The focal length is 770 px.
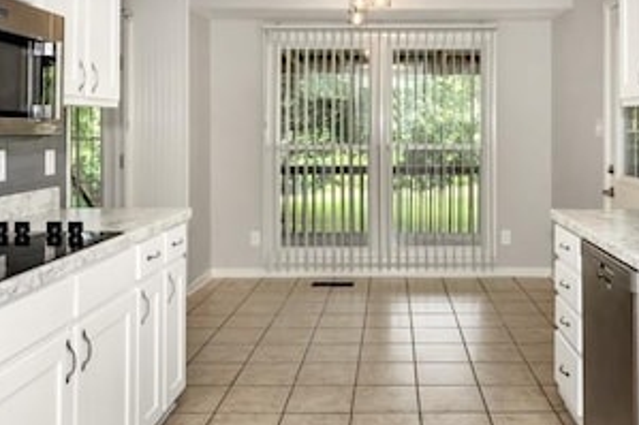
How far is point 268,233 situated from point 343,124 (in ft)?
3.67

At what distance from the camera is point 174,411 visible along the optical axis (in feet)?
11.9

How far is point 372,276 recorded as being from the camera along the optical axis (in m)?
6.55

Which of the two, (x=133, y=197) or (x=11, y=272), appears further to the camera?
(x=133, y=197)

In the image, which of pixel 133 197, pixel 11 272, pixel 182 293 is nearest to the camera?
pixel 11 272

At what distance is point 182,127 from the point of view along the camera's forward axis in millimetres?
5692

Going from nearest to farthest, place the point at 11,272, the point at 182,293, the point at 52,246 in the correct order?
1. the point at 11,272
2. the point at 52,246
3. the point at 182,293

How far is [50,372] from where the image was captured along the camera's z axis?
225 centimetres

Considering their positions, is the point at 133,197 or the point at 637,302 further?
the point at 133,197

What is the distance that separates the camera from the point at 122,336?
9.23 feet

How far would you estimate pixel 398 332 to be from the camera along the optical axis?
16.0ft

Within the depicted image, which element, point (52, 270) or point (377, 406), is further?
point (377, 406)

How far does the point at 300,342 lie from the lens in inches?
185

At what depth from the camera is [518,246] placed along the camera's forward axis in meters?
6.46

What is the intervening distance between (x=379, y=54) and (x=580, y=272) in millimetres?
3777

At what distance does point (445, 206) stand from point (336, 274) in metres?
1.09

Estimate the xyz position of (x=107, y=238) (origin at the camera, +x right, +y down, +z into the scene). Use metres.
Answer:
(-0.70, 0.08, 2.69)

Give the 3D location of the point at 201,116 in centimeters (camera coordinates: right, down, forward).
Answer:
(-93, -78, 626)

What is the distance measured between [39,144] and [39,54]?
0.99 meters

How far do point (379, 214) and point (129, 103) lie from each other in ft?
7.29

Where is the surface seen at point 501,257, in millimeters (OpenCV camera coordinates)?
(1547, 376, 6488)

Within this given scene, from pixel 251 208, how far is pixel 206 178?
18.4 inches

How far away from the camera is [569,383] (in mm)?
3205
